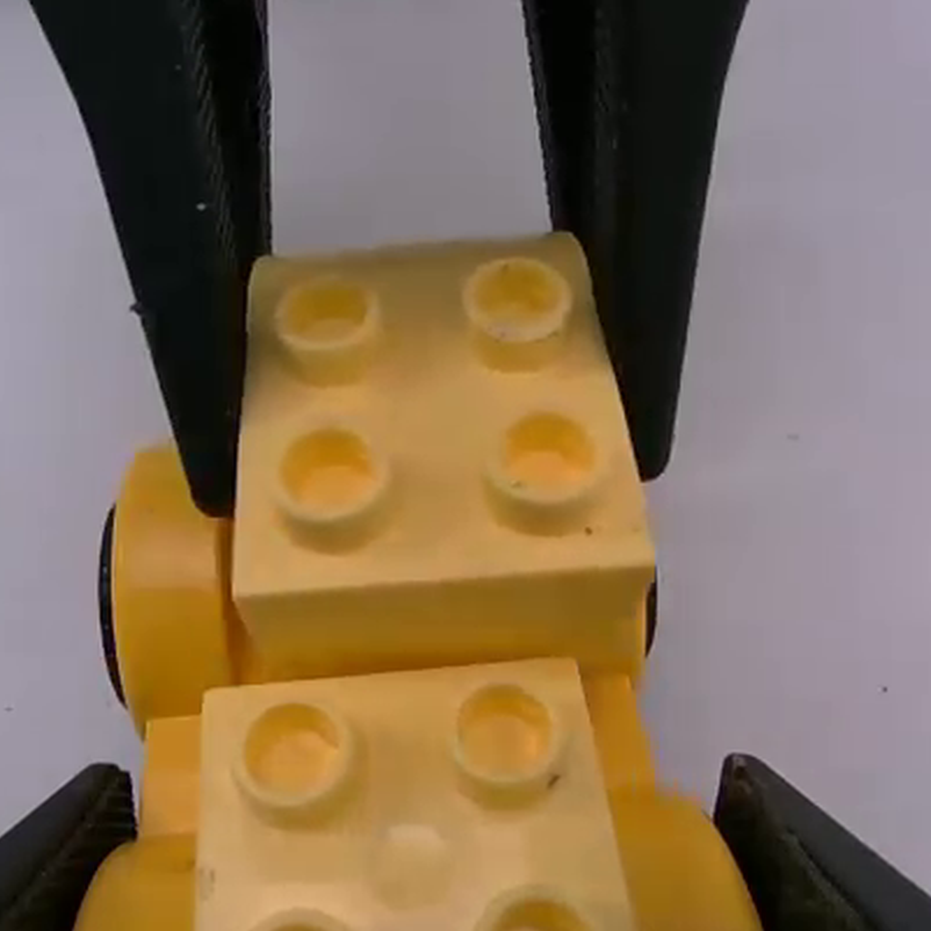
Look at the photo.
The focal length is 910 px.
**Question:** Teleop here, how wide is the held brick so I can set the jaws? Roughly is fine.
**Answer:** approx. 3 centimeters

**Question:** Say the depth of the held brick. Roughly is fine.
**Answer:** approx. 8 centimeters

